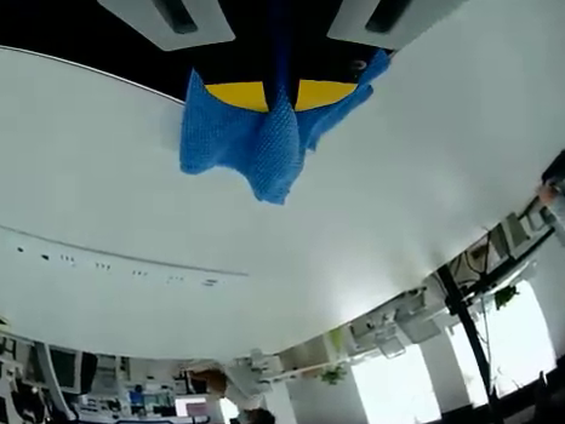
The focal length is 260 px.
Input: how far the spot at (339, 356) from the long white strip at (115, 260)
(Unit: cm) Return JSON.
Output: {"estimate_cm": 369.3}
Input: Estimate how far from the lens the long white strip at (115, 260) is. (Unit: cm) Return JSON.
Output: {"estimate_cm": 21.6}
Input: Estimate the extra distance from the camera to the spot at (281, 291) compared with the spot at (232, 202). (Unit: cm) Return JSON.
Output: {"estimate_cm": 16.4}
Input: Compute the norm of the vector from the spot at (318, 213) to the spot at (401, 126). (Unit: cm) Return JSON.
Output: {"estimate_cm": 10.7}
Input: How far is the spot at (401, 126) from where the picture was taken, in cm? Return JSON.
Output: {"estimate_cm": 17.0}
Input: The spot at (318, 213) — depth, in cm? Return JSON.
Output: {"estimate_cm": 23.2}
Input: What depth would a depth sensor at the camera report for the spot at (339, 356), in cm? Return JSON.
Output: {"estimate_cm": 315.9}
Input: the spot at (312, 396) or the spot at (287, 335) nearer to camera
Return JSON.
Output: {"estimate": "spot at (287, 335)"}
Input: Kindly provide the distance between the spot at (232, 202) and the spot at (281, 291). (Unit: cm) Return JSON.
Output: {"estimate_cm": 20.8}
